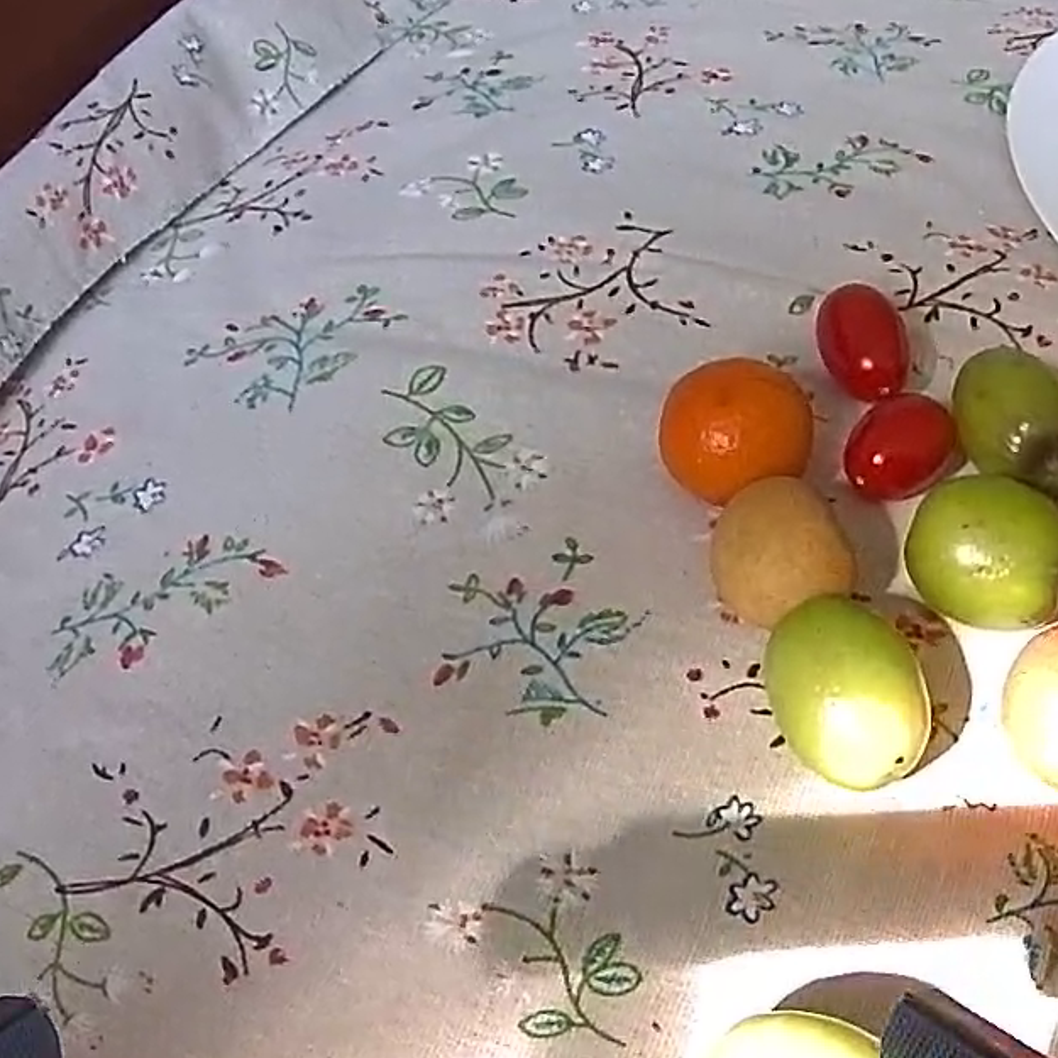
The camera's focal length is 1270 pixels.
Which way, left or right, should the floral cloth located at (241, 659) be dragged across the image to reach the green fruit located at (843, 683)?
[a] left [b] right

b

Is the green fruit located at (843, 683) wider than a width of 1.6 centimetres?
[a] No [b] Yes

b

